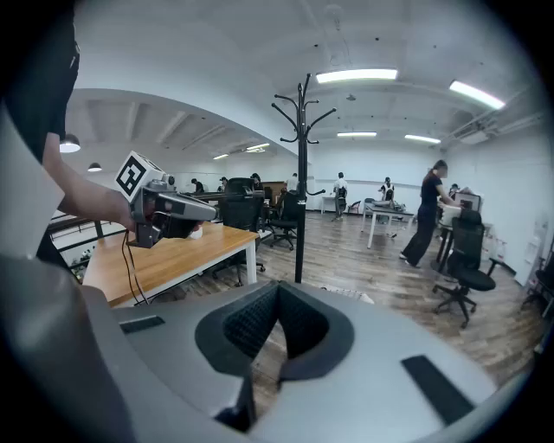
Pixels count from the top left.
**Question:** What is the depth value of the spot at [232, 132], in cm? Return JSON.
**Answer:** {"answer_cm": 443}

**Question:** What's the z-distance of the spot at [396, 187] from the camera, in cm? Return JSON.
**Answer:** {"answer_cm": 386}

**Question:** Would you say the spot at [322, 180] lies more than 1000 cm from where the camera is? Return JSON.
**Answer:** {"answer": false}

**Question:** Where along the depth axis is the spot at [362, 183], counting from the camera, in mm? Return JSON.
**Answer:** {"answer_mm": 4515}

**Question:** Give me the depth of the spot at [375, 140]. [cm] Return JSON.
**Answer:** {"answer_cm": 380}

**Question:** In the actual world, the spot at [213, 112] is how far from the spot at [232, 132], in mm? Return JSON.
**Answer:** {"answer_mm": 3758}

